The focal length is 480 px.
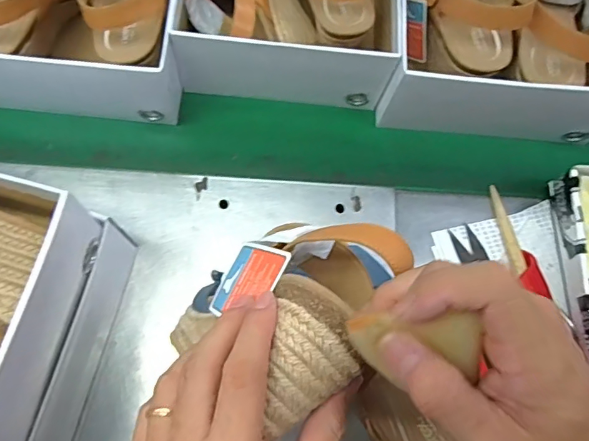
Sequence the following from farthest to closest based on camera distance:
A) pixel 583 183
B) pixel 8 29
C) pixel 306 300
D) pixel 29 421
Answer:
pixel 583 183 > pixel 8 29 > pixel 29 421 > pixel 306 300

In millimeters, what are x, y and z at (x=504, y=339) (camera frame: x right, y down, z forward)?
(77, 43, 184)

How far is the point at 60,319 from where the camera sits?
326 millimetres

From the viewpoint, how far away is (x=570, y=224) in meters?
0.454

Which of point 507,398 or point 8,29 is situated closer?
point 507,398

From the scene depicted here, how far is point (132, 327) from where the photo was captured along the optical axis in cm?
44.4

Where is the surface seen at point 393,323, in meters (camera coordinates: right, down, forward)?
(0.040, 0.042, 0.206)

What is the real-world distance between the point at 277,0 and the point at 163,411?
422 millimetres

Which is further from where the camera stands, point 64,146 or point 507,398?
point 64,146

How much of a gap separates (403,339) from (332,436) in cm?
6.7

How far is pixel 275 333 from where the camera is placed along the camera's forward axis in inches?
9.05

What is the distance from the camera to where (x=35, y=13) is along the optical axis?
0.427 meters

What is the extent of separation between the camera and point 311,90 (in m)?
0.516

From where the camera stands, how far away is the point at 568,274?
0.477m

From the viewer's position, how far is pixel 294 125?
521mm

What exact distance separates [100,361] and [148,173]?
179 millimetres

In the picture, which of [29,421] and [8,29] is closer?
[29,421]

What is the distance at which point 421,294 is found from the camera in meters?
0.192

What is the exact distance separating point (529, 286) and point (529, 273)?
1.2cm

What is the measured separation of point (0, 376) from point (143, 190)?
0.249 metres

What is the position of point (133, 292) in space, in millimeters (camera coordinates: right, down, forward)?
(-151, 66, 449)

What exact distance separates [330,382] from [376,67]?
34.8cm

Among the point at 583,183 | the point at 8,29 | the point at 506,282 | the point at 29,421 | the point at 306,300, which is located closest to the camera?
the point at 506,282
